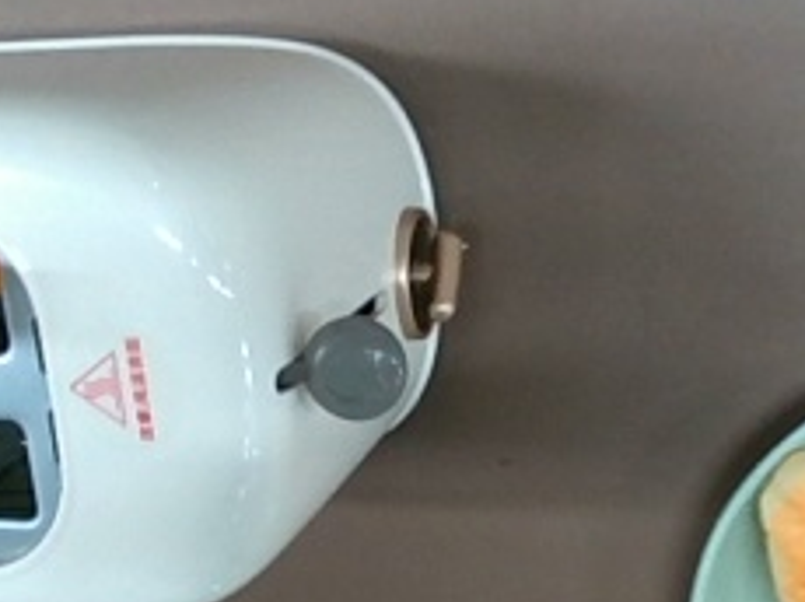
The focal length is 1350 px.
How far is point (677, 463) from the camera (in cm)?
45.3
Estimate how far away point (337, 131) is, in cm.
36.7
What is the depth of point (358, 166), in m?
0.369
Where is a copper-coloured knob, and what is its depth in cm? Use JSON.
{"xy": [432, 267], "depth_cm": 40.4}
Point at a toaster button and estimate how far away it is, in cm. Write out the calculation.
Position in the image: (362, 365)
Opposite edges: (305, 343), (403, 390)
Span in pixels = sqrt((403 - 305)**2 + (390 - 343)**2) = 109 px
True span ~ 2.5 cm
Distance from the camera = focal length * true span / span in pixels = 1350 * 2.5 / 109 = 31.0 cm
